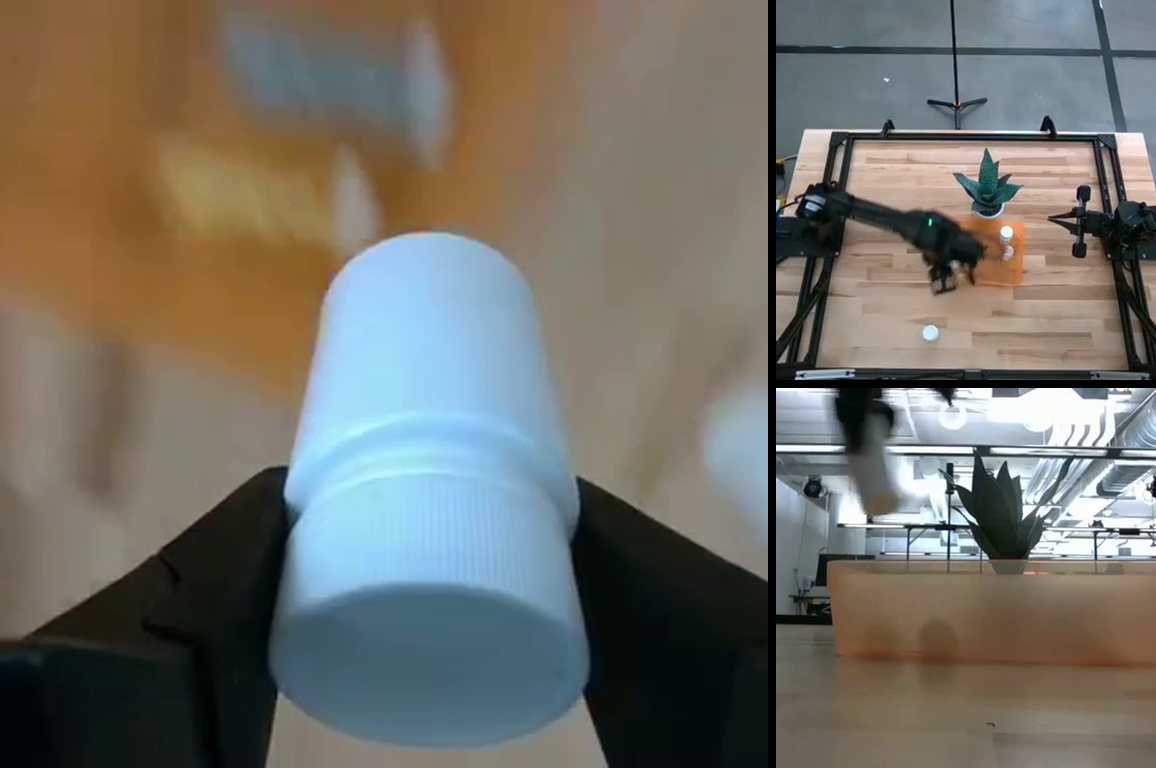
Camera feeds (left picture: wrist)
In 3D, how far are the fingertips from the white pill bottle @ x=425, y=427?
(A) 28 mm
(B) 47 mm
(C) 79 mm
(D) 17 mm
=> A
